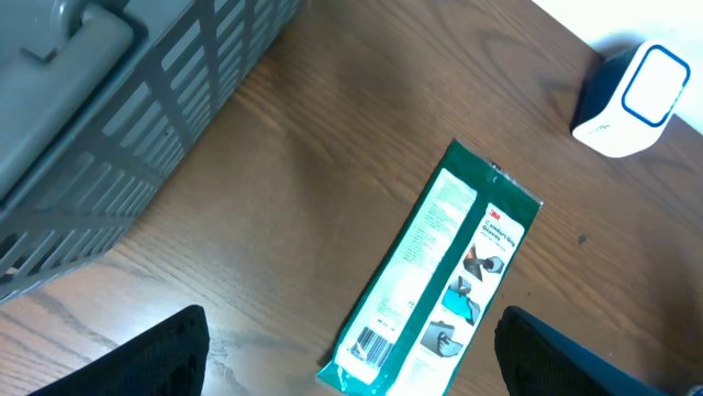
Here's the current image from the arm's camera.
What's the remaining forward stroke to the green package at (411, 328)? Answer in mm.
Still 205 millimetres.
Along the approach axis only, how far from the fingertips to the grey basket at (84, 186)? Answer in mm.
Approximately 68 millimetres.
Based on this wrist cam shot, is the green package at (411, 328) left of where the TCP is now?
No.
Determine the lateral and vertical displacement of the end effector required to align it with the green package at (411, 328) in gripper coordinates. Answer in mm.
It's 60 millimetres right and 214 millimetres down in the gripper's frame.
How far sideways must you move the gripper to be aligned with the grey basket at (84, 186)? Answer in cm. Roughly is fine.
Probably 12 centimetres left.
